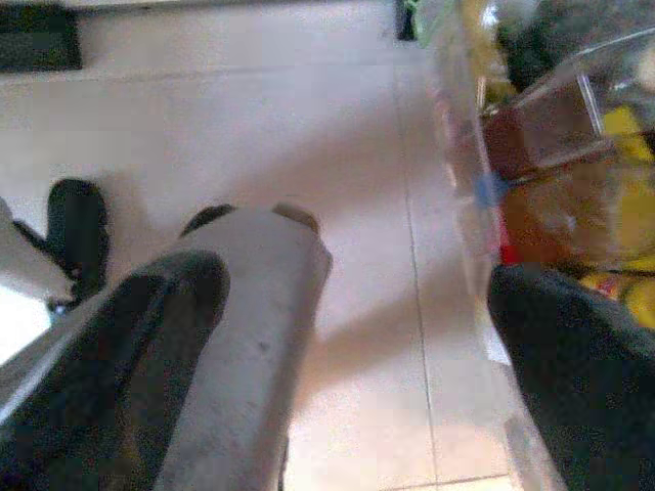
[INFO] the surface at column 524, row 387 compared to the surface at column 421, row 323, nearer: the surface at column 524, row 387
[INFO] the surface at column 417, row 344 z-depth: 578 mm
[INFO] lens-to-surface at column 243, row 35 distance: 553 mm
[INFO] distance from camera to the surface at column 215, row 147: 549 mm
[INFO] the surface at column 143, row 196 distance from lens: 540 mm
